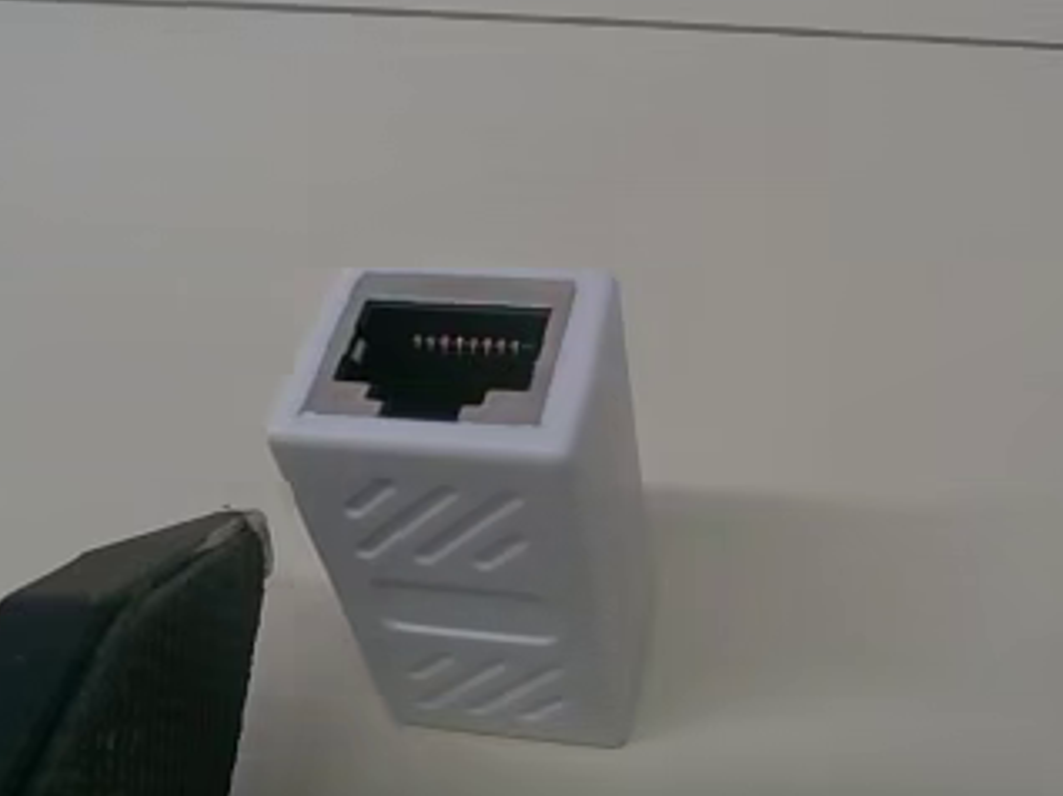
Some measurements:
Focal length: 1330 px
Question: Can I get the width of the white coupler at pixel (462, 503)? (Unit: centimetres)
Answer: 3 centimetres

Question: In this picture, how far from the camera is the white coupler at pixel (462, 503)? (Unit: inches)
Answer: 4 inches

